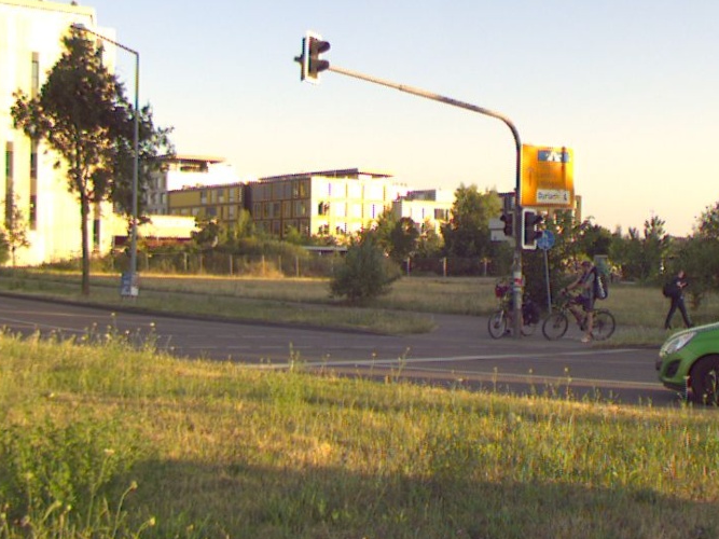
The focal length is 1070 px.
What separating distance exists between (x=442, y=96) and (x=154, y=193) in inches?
983

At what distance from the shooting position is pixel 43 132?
1716 inches

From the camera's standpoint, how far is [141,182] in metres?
46.3

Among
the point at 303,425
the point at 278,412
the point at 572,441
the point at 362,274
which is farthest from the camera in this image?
the point at 362,274

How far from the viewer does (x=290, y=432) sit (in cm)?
820

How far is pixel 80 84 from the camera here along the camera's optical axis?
42.9 metres

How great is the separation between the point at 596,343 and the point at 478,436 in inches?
670

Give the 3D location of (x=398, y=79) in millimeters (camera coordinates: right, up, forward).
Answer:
(871, 4052, 23667)

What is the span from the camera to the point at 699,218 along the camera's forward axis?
32137 millimetres

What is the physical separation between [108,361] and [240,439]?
17.2ft

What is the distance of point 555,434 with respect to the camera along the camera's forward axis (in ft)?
26.1

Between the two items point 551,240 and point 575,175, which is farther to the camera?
point 551,240

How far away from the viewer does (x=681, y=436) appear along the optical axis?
8077mm

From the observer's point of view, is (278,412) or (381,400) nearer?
(278,412)

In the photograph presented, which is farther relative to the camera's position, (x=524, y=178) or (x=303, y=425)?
(x=524, y=178)

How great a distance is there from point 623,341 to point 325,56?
29.7ft

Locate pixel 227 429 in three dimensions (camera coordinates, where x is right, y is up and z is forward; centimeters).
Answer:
(-103, -121, 843)

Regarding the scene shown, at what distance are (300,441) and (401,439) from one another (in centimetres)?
75

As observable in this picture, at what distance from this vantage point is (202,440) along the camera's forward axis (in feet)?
25.8

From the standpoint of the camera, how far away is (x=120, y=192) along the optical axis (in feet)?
153

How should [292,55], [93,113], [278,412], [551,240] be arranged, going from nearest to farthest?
[278,412] → [292,55] → [551,240] → [93,113]

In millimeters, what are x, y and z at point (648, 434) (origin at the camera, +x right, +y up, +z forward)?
(2244, -1236, 8241)

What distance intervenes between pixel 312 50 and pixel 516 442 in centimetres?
1507
